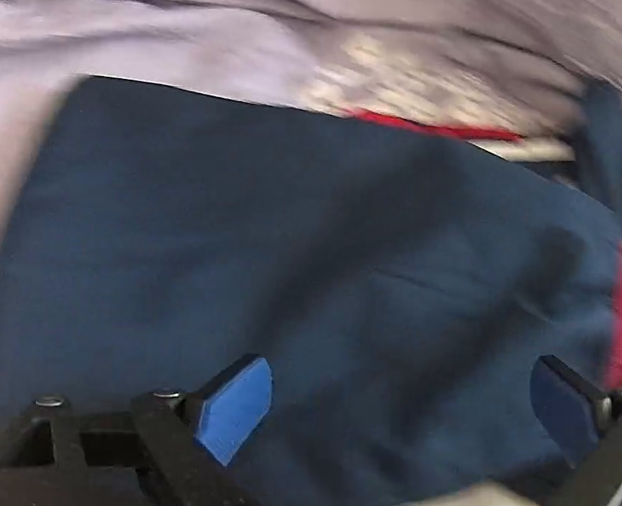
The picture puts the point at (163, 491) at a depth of 7 centimeters.
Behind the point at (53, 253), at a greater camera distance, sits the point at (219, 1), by 7 centimeters.
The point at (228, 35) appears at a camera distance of 25 centimeters.
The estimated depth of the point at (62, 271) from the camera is 17 centimeters.
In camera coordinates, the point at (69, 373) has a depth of 16 centimeters.
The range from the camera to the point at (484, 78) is 29 centimeters.
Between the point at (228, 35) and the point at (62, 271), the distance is 14 centimeters.
